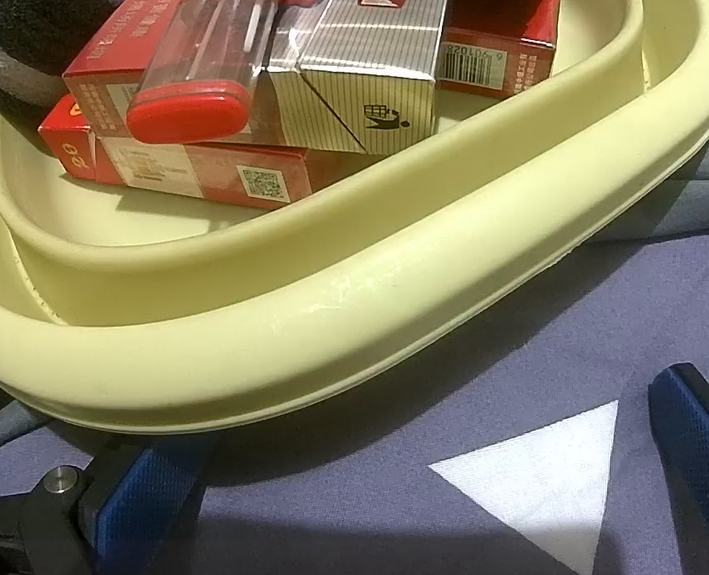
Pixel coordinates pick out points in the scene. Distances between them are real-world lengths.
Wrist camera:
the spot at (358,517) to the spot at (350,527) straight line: 0.3 centimetres
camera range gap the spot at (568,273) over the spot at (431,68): 3.5 centimetres
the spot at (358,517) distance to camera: 10.3 centimetres
